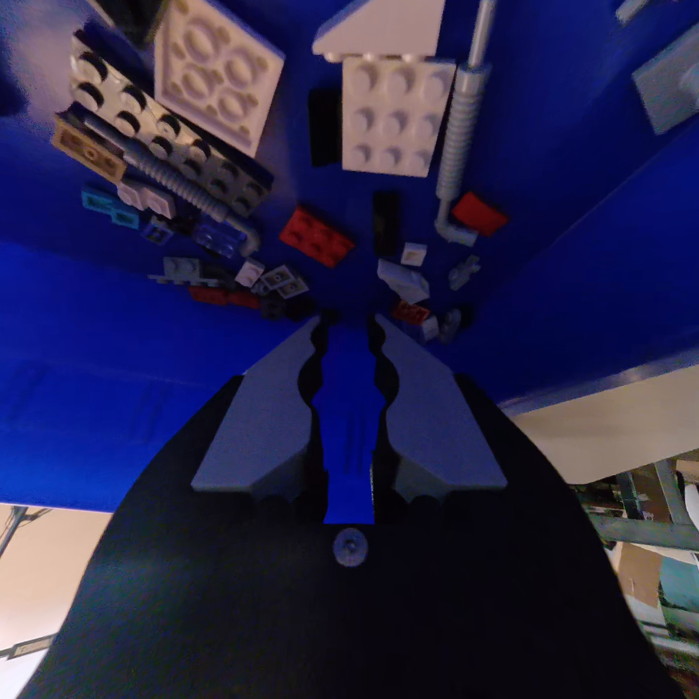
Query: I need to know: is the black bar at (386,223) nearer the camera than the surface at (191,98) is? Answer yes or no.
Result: no
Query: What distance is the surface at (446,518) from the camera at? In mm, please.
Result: 64mm
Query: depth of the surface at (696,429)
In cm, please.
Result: 26.6cm
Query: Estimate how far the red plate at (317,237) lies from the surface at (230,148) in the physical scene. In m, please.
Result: 0.035m
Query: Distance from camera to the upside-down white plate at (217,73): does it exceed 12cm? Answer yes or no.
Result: no
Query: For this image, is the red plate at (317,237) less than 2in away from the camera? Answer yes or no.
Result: no
